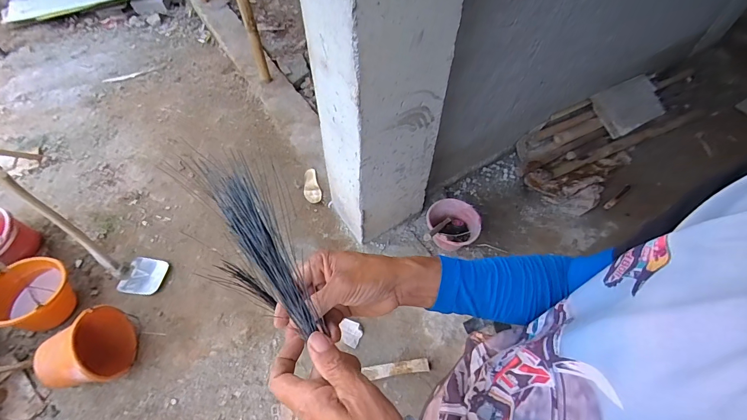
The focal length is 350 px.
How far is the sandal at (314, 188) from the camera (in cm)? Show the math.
Edges: (307, 169), (317, 203)
Physical size ≈ 18.4 cm
Apparent size = √((317 − 307)² + (203 − 169)²) = 35 px
Depth = focal length × physical size ÷ apparent size = 350 × 18.4 ÷ 35 = 184.0 cm
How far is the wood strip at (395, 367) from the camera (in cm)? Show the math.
Edges: (364, 374), (429, 364)
Physical size ≈ 24.8 cm
Apparent size = √((429 − 364)² + (374 − 364)²) = 66 px
Depth = focal length × physical size ÷ apparent size = 350 × 24.8 ÷ 66 = 131.5 cm
